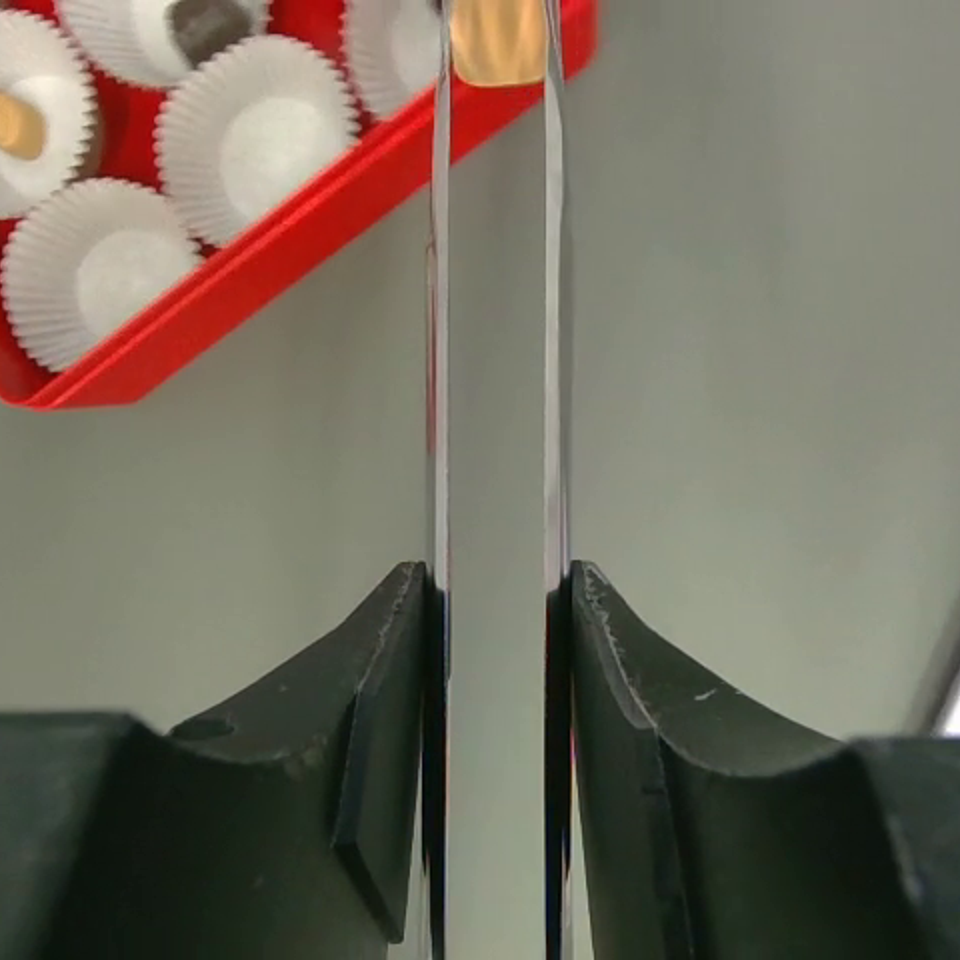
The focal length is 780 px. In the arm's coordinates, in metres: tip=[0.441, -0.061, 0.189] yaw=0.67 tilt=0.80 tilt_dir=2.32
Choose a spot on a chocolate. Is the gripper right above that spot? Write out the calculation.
Chocolate: pixel (205, 29)
Going straight down, the gripper lands at: (538, 497)
Offset right in the image ~ -0.119 m
Offset up in the image ~ 0.173 m
Image right, in the arm's axes = (cos(yaw), sin(yaw)) = (cos(0.67), sin(0.67)) = (0.784, 0.621)
Image up, in the arm's axes = (-sin(yaw), cos(yaw)) = (-0.621, 0.784)
Move = offset right * image right + offset up * image up = -0.119 * (0.784, 0.621) + 0.173 * (-0.621, 0.784) = (-0.201, 0.062) m
Target = tip + move = (0.441, -0.061) + (-0.201, 0.062) = (0.240, 0.001) m
Distance to move = sqrt((-0.201)**2 + 0.062**2) = 0.210 m
Lined up (within 0.02 m)? 0.210 >= 0.02, so no
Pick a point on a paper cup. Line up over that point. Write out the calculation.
Paper cup: pixel (263, 119)
Going straight down, the gripper lands at: (538, 497)
Offset right in the image ~ -0.105 m
Offset up in the image ~ 0.147 m
Image right, in the arm's axes = (cos(yaw), sin(yaw)) = (cos(0.67), sin(0.67)) = (0.784, 0.621)
Image up, in the arm's axes = (-sin(yaw), cos(yaw)) = (-0.621, 0.784)
Move = offset right * image right + offset up * image up = -0.105 * (0.784, 0.621) + 0.147 * (-0.621, 0.784) = (-0.174, 0.050) m
Target = tip + move = (0.441, -0.061) + (-0.174, 0.050) = (0.267, -0.011) m
Distance to move = sqrt((-0.174)**2 + 0.050**2) = 0.181 m
Lined up to begin with (within 0.02 m)? 0.181 >= 0.02, so no
